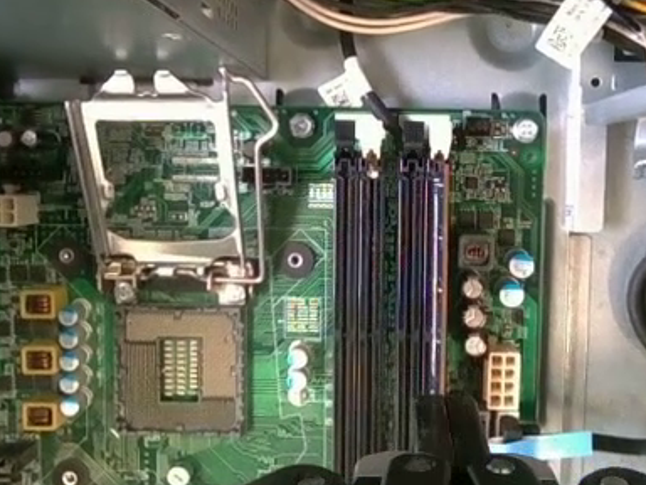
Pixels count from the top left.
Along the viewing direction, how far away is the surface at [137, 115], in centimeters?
19.7 cm.
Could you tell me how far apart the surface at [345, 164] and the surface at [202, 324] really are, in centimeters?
7.1 cm.
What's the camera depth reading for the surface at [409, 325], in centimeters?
21.2 cm.
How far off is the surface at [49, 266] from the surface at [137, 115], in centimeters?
6.5 cm.
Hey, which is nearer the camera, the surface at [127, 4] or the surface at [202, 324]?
The surface at [127, 4].
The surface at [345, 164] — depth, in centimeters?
20.1 cm.
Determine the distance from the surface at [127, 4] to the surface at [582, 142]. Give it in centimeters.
15.0 cm.
